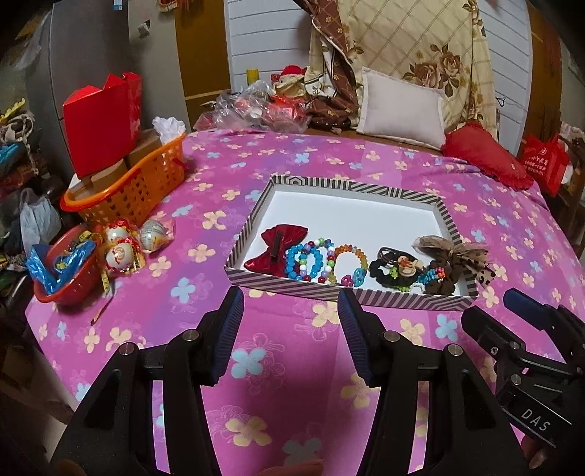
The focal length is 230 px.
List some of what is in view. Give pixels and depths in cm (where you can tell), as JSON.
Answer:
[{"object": "red bow clip", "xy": [272, 248], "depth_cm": 30.7}, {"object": "red box", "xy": [101, 126]}, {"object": "red cushion", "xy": [483, 153]}, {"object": "red bowl", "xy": [64, 272]}, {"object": "shallow striped box", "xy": [256, 214], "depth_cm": 35.0}, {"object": "brown leopard bow", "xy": [457, 261], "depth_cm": 24.4}]

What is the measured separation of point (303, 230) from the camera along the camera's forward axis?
0.337 meters

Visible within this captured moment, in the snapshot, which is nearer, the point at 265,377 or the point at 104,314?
the point at 265,377

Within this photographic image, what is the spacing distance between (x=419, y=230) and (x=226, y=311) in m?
0.357

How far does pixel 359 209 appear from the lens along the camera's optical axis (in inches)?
15.19

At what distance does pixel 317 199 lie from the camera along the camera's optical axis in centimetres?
41.0

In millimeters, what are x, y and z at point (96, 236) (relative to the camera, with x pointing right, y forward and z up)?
(-313, 266, 5)

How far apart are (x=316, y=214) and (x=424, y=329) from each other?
24.8 centimetres

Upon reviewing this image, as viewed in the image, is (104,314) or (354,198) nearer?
(104,314)

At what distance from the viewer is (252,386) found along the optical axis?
0.192 meters

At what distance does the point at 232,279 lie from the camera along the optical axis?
0.908 ft

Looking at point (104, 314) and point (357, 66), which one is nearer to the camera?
point (104, 314)

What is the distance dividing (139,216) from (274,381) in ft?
1.276

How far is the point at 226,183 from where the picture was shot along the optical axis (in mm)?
480

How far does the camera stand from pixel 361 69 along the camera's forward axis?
2.600 feet

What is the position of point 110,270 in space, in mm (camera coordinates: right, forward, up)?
(-285, 275, -50)

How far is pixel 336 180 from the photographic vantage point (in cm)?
39.4

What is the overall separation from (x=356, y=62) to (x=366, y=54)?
79mm
